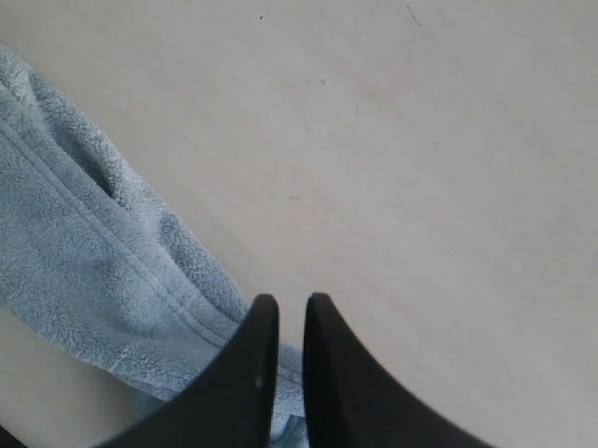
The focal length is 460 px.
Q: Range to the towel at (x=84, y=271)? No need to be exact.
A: 291mm
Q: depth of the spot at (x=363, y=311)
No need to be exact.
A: 370mm
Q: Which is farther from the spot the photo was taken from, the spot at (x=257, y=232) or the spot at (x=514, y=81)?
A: The spot at (x=514, y=81)
